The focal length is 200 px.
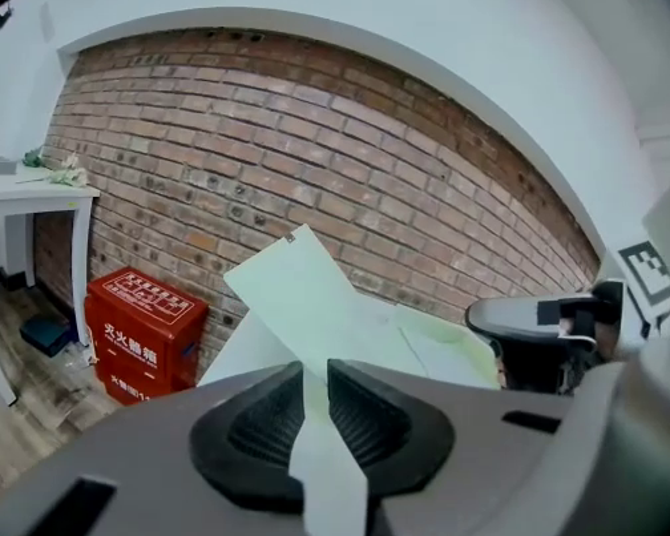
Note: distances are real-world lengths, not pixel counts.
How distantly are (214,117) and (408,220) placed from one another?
0.673m

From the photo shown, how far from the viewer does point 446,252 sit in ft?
2.057

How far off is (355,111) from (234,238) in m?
0.523

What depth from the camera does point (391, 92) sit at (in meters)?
0.485

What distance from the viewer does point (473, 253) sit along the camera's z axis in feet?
2.103

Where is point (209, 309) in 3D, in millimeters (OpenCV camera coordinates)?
(-413, 142, 585)

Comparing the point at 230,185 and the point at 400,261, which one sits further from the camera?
the point at 400,261

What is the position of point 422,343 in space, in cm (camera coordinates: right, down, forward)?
(19.2, 16.6, 41.6)

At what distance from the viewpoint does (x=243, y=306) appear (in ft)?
1.955

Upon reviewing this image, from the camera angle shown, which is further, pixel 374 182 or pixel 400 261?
pixel 400 261

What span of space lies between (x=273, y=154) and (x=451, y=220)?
58.5 cm

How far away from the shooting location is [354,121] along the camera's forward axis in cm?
50.1

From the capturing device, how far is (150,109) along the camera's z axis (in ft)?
1.304

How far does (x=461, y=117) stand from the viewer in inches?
20.52

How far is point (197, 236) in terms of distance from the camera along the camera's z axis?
0.527 meters

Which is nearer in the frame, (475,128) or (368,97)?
(368,97)

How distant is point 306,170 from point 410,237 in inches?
14.43

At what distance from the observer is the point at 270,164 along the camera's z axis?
1.661ft

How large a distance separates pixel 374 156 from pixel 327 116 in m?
0.179

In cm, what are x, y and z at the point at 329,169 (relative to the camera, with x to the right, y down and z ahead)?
(-1.3, -27.8, 52.9)

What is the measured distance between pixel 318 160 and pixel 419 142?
0.317 metres
